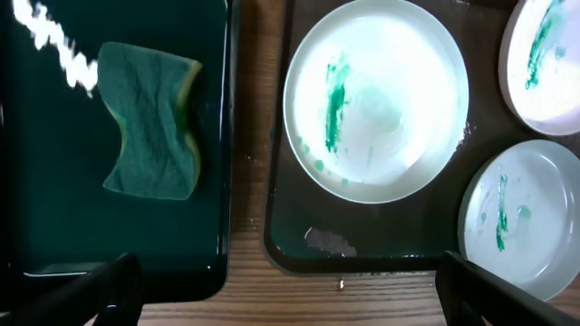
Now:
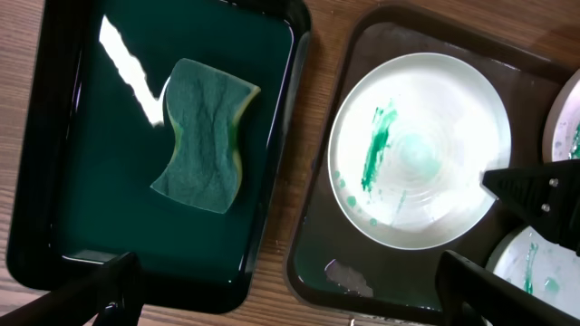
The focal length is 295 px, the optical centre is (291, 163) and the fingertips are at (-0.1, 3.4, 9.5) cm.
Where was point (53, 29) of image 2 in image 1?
out of view
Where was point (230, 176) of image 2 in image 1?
[185, 159]
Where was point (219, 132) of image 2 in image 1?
[164, 116]
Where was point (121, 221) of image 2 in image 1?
[83, 226]
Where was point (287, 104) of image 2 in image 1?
[231, 75]
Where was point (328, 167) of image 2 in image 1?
[287, 134]
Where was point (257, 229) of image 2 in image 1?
[225, 209]
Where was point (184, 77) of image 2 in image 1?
[112, 63]
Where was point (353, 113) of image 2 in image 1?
[305, 75]
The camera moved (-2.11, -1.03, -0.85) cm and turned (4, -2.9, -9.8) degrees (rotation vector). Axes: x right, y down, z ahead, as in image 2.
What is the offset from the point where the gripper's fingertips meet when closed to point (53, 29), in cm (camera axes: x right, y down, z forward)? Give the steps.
Same point in image 1: out of view, so can't triangulate
Depth ≈ 21.6 cm
Right of the camera ≈ -17.7 cm
Down from the camera ≈ -10.0 cm
Offset = (right, down, depth) - fingertips = (-17.7, -10.0, 21.6) - (-0.1, 3.4, 9.5) = (-17.6, -13.4, 12.1) cm
Would closing now pinch that exact spot? no
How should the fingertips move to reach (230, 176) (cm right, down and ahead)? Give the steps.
Same point in image 1: (185, 159)
Lens distortion: small
With the camera's turn undone = (185, 159) rotated by (-4, 2.9, 9.8) degrees = (202, 163)
Disparity in x = 202 - 230 = -28 px
Pixels from centre = 202 - 291 = -89 px
Depth = (focal length · move right - pixels from centre · move ahead) / disparity = (295 · (-2.11) - (-89) · (-0.85)) / (-28) = (-622.45 - 75.65) / (-28) = -698.1 / (-28) = 24.9 cm
Right of the camera = (x - centre x) · depth / focal length = (230 - 291) · 24.9 / 295 = -5.1 cm
Down from the camera = (y - centre y) · depth / focal length = (176 - 163) · 24.9 / 295 = 1.1 cm
Offset = (right, down, depth) - fingertips = (-5.1, 1.1, 24.9) - (-0.1, 3.4, 9.5) = (-5.0, -2.3, 15.4) cm
Would closing now pinch that exact spot? no
